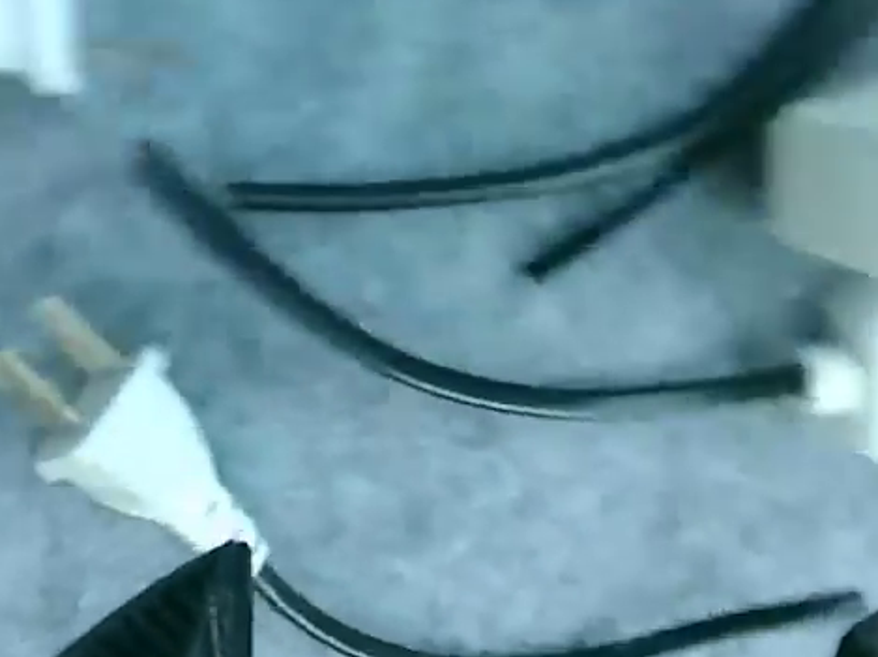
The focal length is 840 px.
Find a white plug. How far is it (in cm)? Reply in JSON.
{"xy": [131, 444], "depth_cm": 13.0}
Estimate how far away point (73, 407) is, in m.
0.134
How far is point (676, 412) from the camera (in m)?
0.154
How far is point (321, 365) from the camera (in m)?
0.140
